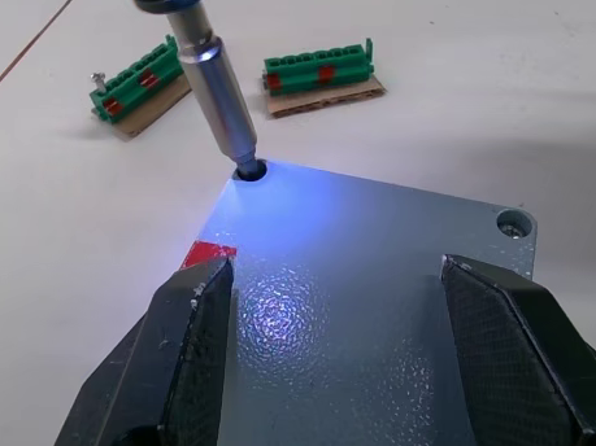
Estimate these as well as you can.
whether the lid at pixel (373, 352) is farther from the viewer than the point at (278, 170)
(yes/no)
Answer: No
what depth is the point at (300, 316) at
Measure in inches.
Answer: Somewhere near 4.0 in.
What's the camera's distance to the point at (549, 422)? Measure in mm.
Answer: 60 mm or so.
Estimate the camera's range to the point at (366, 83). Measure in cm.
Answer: That's 22.7 cm.
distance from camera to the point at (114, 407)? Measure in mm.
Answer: Somewhere near 58 mm.
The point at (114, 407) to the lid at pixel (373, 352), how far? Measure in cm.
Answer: About 5.2 cm, straight-line.
